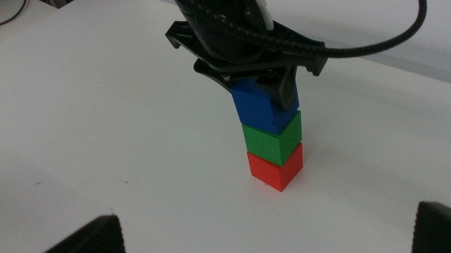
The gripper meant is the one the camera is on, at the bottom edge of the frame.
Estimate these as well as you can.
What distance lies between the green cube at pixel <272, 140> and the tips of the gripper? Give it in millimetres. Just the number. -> 288
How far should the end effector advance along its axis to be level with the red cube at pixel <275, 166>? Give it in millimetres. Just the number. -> 305
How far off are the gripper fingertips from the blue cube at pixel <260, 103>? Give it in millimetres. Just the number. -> 259
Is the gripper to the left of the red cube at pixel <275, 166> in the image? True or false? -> True.
